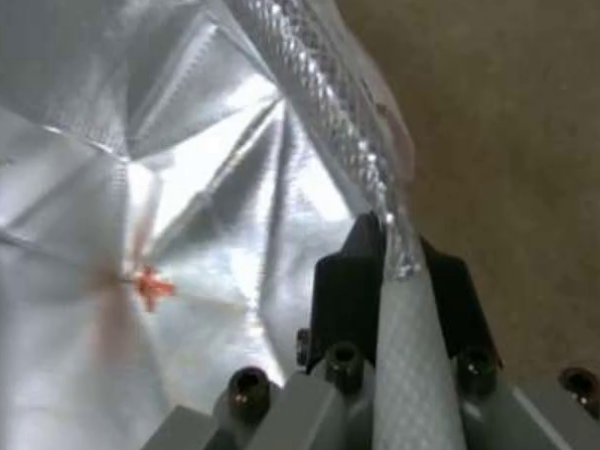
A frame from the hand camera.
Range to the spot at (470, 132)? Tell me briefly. That's 43.2 centimeters.
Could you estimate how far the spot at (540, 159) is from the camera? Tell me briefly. The depth is 41.0 centimeters.
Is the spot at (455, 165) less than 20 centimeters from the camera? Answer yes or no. no
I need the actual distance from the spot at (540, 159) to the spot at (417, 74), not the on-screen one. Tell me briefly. Best guess: 13.0 centimeters.
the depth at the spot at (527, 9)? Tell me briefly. Roughly 47.5 centimeters from the viewpoint.
